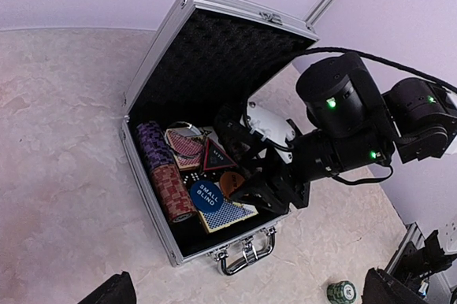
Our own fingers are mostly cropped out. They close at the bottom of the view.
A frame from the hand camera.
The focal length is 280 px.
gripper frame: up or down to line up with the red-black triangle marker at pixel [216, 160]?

down

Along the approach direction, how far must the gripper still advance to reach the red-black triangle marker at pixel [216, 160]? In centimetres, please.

around 30 cm

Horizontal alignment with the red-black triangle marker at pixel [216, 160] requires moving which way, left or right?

left

